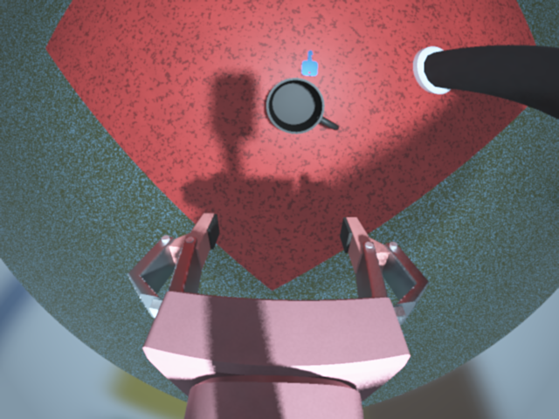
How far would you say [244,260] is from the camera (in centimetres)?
52.4

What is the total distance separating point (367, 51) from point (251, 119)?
0.772ft

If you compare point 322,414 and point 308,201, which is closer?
point 322,414

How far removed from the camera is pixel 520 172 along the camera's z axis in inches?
38.39

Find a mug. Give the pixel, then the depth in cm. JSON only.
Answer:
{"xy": [297, 106], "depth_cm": 36.4}

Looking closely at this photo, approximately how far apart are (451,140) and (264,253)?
0.473m

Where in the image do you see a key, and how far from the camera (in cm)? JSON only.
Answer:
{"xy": [309, 65], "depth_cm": 33.1}

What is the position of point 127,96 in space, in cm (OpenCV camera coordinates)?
(-29.9, -22.2, 35.3)

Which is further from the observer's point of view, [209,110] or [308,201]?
[308,201]

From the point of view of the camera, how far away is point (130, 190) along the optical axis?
1.140 metres

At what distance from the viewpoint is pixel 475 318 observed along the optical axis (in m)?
1.712

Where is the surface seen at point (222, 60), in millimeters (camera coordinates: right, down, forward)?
(-96, -251, 331)

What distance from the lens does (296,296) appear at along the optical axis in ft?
4.798

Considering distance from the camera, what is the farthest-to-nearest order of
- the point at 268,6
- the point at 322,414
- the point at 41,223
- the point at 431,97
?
the point at 41,223, the point at 431,97, the point at 268,6, the point at 322,414

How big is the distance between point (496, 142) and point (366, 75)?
1280mm

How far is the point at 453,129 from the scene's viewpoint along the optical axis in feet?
1.188

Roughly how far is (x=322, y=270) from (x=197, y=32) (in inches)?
51.17

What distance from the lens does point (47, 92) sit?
826 millimetres

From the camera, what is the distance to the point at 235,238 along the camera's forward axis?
19.53 inches
